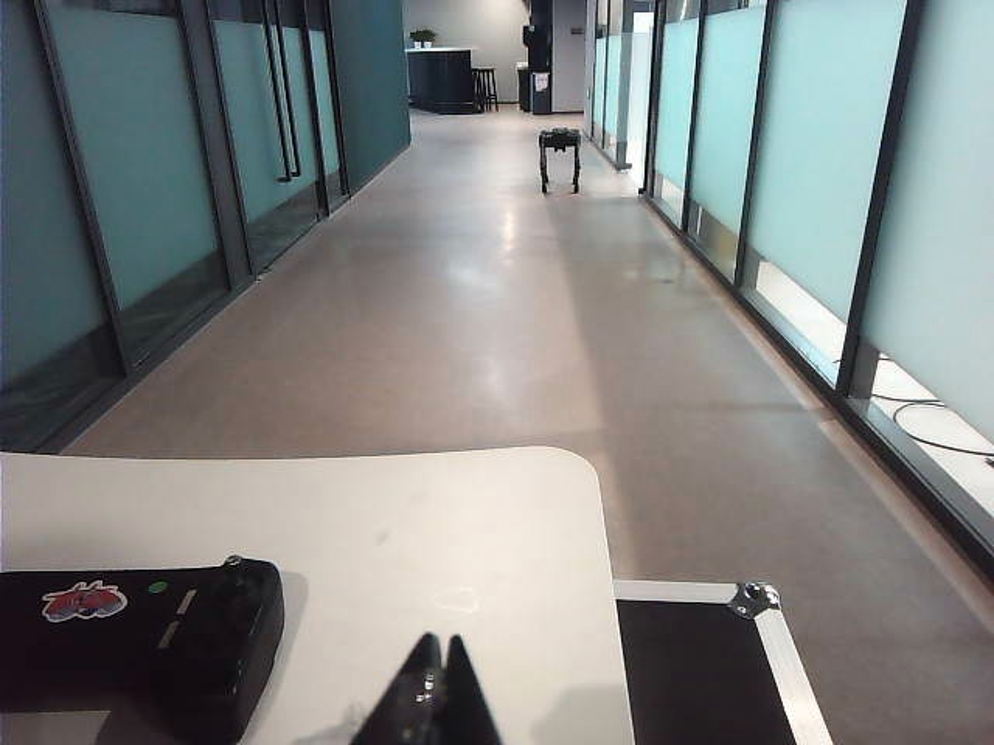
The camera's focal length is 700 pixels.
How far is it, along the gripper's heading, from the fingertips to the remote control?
182mm.
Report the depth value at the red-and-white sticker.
404mm.
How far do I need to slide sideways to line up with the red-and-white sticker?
236mm left.
